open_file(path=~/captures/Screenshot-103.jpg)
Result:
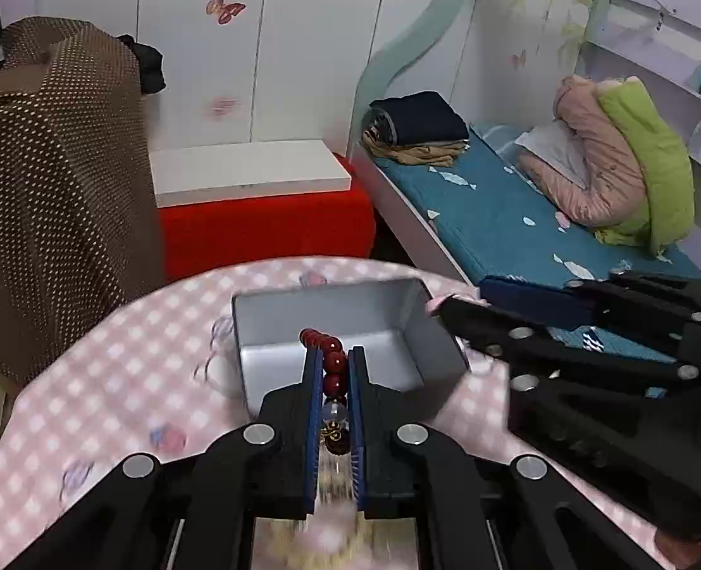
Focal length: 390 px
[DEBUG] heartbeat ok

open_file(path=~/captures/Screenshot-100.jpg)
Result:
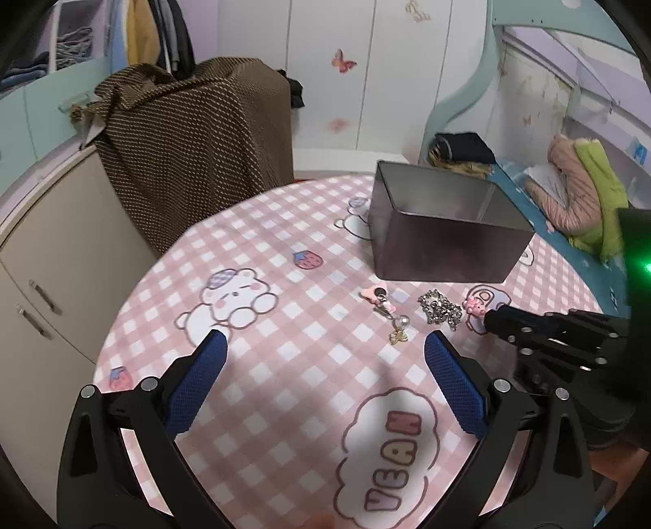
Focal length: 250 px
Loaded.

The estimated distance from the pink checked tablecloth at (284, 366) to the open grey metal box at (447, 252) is 14.8 cm.
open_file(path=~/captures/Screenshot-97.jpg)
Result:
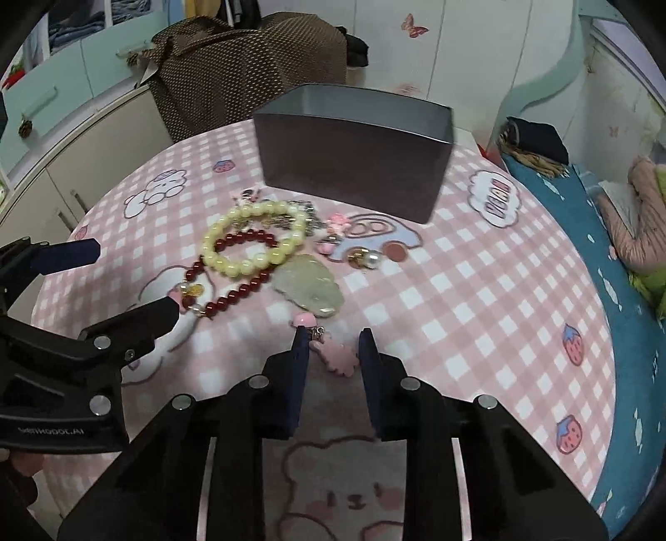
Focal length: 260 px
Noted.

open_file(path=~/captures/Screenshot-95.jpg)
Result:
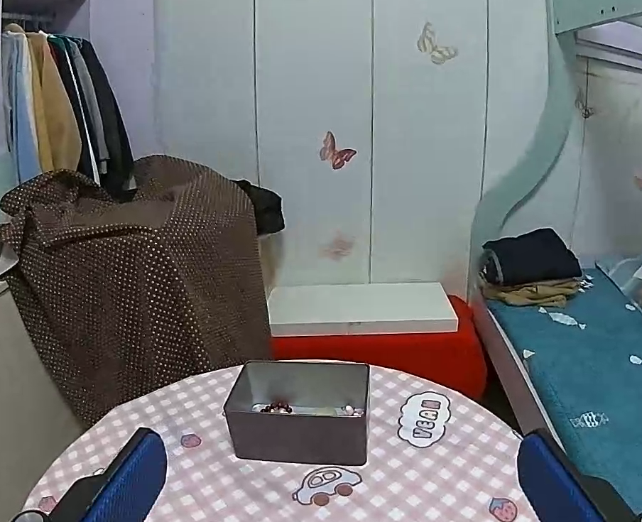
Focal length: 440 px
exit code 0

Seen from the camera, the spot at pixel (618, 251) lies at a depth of 150.4 cm.
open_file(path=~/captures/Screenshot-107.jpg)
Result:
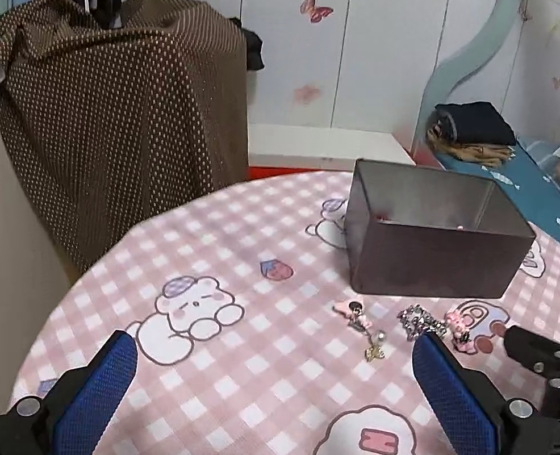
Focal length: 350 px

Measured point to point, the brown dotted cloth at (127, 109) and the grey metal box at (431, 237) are 58.0 cm apart.
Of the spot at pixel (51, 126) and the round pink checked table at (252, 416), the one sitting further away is the spot at pixel (51, 126).
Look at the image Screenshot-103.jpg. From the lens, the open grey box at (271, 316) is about 28.4 cm away.
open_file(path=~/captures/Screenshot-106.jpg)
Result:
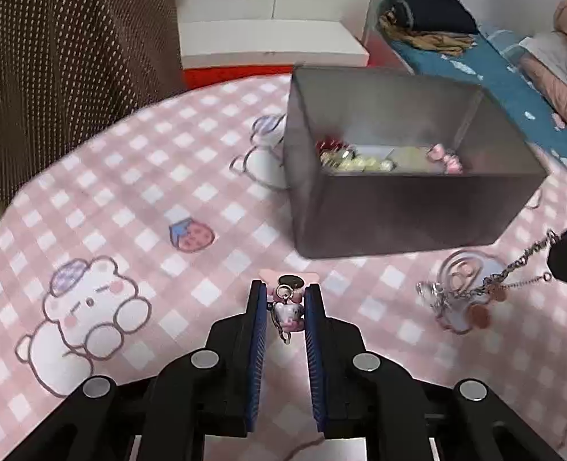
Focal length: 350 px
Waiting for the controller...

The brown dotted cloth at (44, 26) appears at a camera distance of 37.3 cm.
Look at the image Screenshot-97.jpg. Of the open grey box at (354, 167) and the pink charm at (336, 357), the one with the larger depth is the open grey box.
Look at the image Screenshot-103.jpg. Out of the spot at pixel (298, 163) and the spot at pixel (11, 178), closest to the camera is the spot at pixel (11, 178).
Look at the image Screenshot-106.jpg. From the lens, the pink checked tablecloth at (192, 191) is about 21.5 cm away.
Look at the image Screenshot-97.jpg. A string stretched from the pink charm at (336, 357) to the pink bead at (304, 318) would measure 2.8 cm.
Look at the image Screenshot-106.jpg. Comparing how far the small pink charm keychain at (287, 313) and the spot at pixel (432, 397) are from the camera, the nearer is the spot at pixel (432, 397).
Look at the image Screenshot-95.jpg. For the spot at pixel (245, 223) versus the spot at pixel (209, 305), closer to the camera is the spot at pixel (209, 305).
